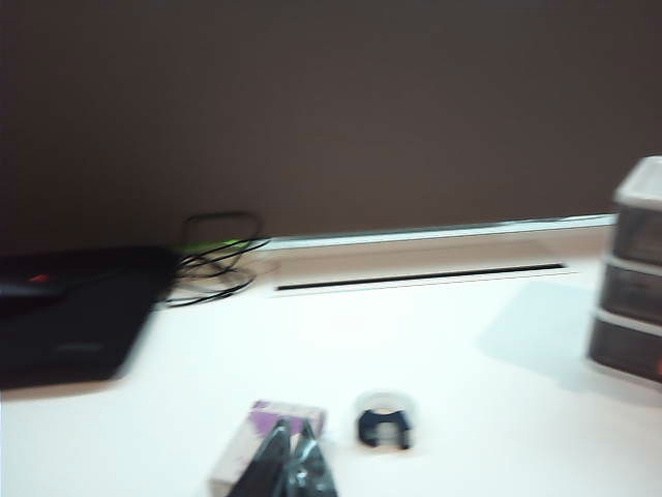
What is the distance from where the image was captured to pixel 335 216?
677 millimetres

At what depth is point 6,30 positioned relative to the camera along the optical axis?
20.93 inches

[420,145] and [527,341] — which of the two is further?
[420,145]

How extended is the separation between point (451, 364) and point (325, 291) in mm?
192

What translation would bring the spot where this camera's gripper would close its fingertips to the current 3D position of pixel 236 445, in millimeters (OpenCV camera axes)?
(-57, 88, 209)

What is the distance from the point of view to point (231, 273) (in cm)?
62.0

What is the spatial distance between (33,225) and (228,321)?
0.336 m

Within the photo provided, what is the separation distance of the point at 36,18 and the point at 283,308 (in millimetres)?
431

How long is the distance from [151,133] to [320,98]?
21.9 centimetres

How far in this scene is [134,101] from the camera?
1.905ft

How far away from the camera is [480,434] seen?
346 millimetres

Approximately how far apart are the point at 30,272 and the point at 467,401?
53.2cm

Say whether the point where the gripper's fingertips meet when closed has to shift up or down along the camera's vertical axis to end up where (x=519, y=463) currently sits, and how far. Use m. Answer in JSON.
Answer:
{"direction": "down", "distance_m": 0.107}

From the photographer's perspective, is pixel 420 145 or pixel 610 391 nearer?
pixel 610 391

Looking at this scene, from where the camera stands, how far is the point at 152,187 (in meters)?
0.629

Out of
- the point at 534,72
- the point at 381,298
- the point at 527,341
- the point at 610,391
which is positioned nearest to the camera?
the point at 610,391

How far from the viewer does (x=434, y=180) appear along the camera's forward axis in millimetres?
669

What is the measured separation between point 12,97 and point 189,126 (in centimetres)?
20.6

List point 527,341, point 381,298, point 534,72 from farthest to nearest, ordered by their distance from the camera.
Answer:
point 534,72 > point 381,298 > point 527,341

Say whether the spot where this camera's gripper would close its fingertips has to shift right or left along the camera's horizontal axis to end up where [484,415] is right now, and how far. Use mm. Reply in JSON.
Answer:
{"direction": "right", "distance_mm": 121}

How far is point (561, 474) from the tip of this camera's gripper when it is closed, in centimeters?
28.7

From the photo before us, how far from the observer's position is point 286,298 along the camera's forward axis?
550 mm

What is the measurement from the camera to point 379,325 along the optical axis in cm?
48.9

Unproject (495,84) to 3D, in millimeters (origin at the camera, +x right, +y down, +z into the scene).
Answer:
(204, -216, 617)

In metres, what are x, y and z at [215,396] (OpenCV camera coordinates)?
(-0.104, 0.122, 0.394)

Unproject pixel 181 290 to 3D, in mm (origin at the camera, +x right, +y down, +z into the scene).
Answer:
(-195, 50, 578)

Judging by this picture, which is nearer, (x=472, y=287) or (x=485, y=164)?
(x=472, y=287)
